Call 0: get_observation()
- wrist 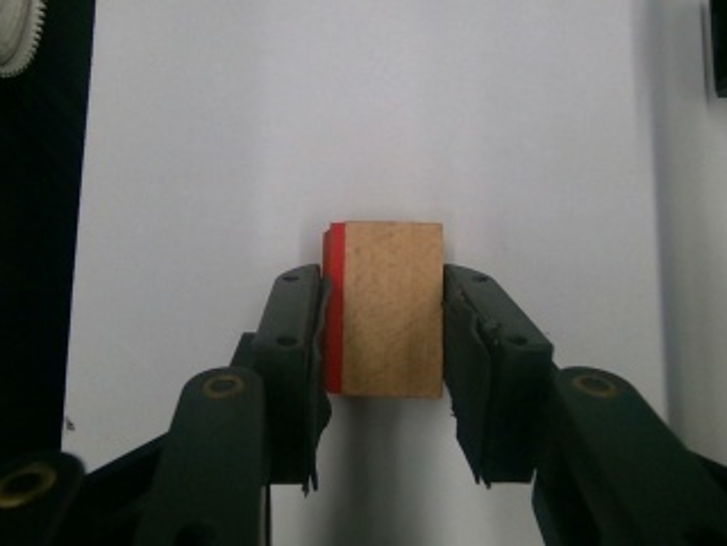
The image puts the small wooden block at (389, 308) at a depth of 0.09 m.
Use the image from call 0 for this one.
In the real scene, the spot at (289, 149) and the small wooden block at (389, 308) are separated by 0.05 m, point to point.
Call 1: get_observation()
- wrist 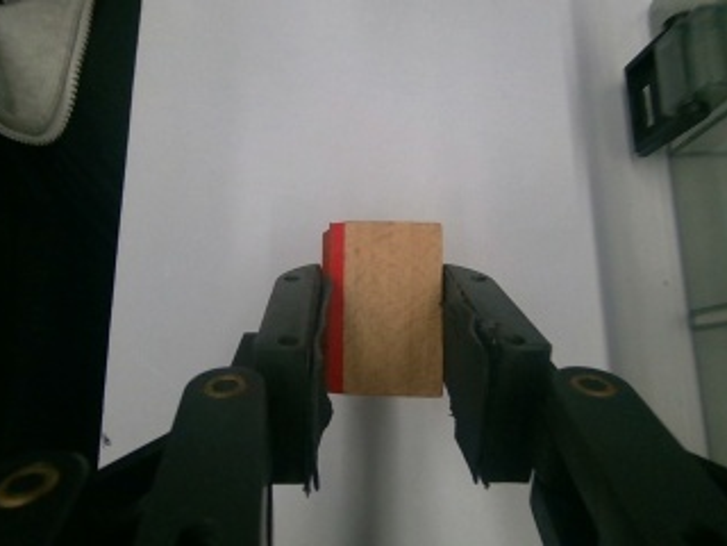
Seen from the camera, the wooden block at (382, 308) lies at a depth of 0.09 m.
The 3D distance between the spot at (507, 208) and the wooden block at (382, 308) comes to 0.07 m.
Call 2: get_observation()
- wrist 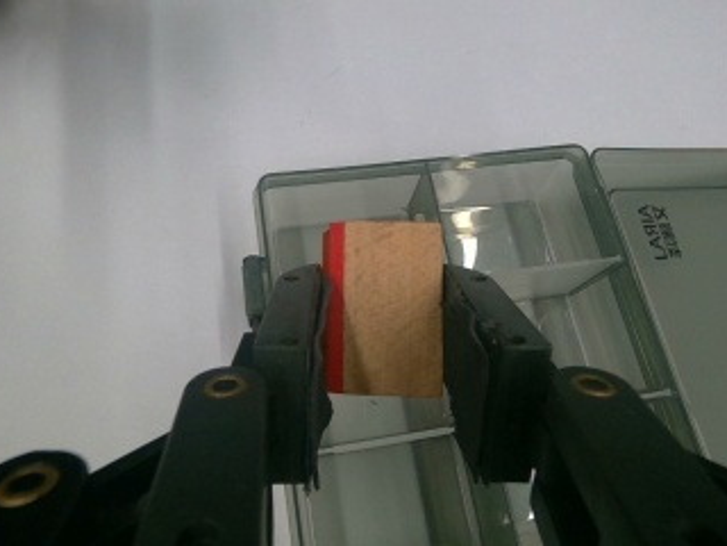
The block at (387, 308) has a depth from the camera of 0.09 m.
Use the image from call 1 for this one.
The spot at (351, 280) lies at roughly 0.09 m from the camera.
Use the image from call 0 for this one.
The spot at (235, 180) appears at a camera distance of 0.12 m.
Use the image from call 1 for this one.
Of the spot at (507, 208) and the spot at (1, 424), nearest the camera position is the spot at (507, 208).
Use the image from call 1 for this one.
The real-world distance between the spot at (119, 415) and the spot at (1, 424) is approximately 0.08 m.
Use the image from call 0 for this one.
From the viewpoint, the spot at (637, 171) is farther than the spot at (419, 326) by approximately 0.03 m.
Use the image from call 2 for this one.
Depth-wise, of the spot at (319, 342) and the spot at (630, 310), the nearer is the spot at (319, 342).
